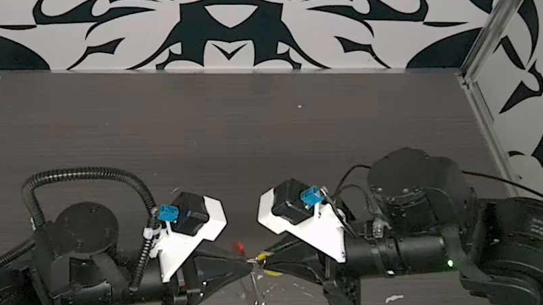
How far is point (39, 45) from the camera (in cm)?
121.2
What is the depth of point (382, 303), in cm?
87.7
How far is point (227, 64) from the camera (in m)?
1.26
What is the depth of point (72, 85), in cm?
125.0
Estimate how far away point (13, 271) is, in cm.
48.8
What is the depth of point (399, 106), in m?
1.20
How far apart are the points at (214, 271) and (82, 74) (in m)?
0.84
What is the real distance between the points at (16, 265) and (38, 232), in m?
0.09
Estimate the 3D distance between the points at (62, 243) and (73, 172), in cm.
8.7
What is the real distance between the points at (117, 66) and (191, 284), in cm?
84.1
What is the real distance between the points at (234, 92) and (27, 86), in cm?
49.3
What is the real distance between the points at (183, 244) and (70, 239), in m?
0.10
